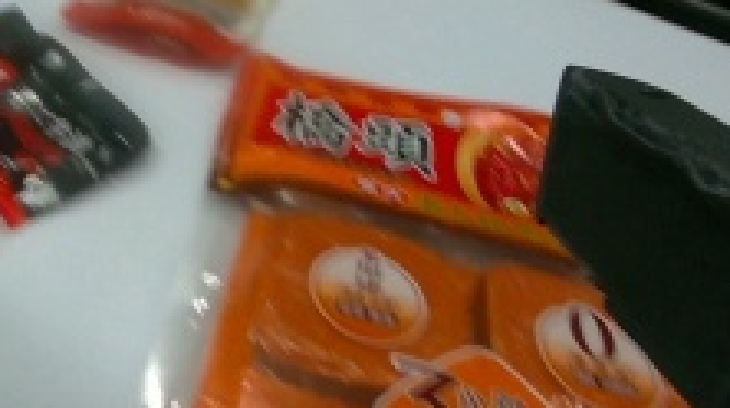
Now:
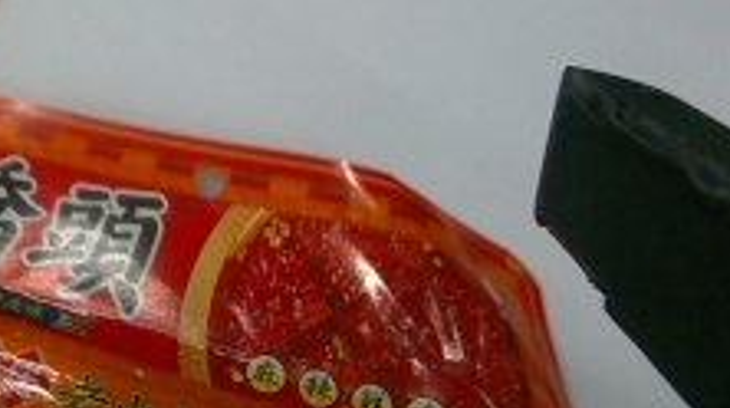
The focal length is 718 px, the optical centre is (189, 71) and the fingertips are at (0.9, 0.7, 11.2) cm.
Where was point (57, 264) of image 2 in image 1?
[377, 151]
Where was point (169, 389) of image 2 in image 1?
[470, 208]
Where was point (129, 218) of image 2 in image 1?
[408, 132]
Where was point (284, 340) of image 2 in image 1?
[520, 193]
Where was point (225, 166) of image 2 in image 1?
[458, 110]
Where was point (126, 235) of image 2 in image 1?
[410, 140]
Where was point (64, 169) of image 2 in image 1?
[359, 107]
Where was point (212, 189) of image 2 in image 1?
[453, 121]
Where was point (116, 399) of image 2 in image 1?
[445, 209]
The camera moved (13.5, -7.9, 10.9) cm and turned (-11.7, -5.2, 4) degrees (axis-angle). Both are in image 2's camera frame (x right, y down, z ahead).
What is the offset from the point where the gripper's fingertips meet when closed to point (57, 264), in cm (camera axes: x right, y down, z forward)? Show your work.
Match in image 1: (377, 151)
Lens distortion: small
Corrected for the turn = (377, 151) rotated by (11.7, 5.2, -4) degrees = (449, -12)
Shift in x = 449 - 57 = 392 px
Pixels from centre = 449 - 189 = 260 px
Depth = (focal length * move right - pixels from centre * move ahead) / shift = (718 * 13.5 - 260 * 10.9) / 392 = (9693 - 2834) / 392 = 6859 / 392 = 17.5 cm
Right of the camera = (x - centre x) * depth / focal length = (57 - 189) * 17.5 / 718 = -3.2 cm
Down from the camera = (y - centre y) * depth / focal length = (264 - 71) * 17.5 / 718 = 4.7 cm
From the fingertips = (right, down, depth) - fingertips = (-3.2, 4.7, 17.5) - (0.9, 0.7, 11.2) = (-4.1, 4.0, 6.3) cm
Would the fingertips close on that exact spot? no
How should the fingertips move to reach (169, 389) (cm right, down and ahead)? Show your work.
Match in image 1: (470, 208)
Lens distortion: small
Corrected for the turn = (470, 208) rotated by (11.7, 5.2, -4) degrees = (547, 40)
Shift in x = 547 - 169 = 378 px
Pixels from centre = 547 - 189 = 358 px
Depth = (focal length * move right - pixels from centre * move ahead) / shift = (718 * 13.5 - 358 * 10.9) / 378 = (9693 - 3902.2) / 378 = 5790.8 / 378 = 15.3 cm
Right of the camera = (x - centre x) * depth / focal length = (169 - 189) * 15.3 / 718 = -0.4 cm
Down from the camera = (y - centre y) * depth / focal length = (389 - 71) * 15.3 / 718 = 6.8 cm
From the fingertips = (right, down, depth) - fingertips = (-0.4, 6.8, 15.3) - (0.9, 0.7, 11.2) = (-1.3, 6.1, 4.1) cm
Would the fingertips close on that exact spot? no
